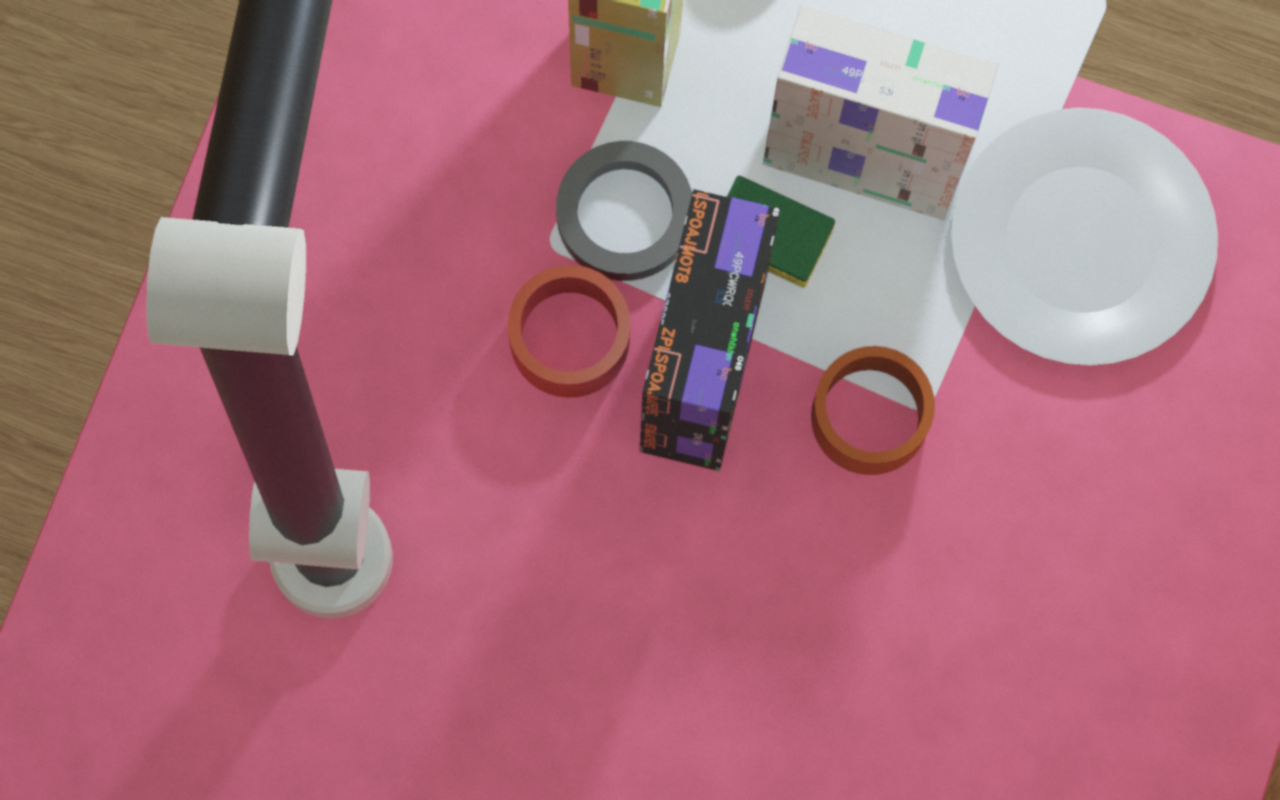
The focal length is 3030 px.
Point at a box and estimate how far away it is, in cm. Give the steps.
Position in the image: (876, 112)
Edges: (776, 82), (973, 143)
Size in the image = sqrt((973 - 776)**2 + (143 - 82)**2) = 206 px
Real size ~ 15.1 cm
Distance from the camera = focal length * real size / size in the image = 3030 * 15.1 / 206 = 222.1 cm
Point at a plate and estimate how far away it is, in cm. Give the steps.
Position in the image: (1084, 236)
Edges: (991, 142), (1177, 329)
Size in the image = sqrt((1177 - 991)**2 + (329 - 142)**2) = 264 px
Real size ~ 21.0 cm
Distance from the camera = focal length * real size / size in the image = 3030 * 21.0 / 264 = 241.0 cm
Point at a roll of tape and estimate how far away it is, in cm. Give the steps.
Position in the image: (605, 164)
Edges: (604, 275), (637, 142)
Size in the image = sqrt((637 - 604)**2 + (275 - 142)**2) = 137 px
Real size ~ 11.2 cm
Distance from the camera = focal length * real size / size in the image = 3030 * 11.2 / 137 = 247.7 cm
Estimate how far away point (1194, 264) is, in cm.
240.4
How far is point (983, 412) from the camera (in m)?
2.39
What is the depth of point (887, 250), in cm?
241.8
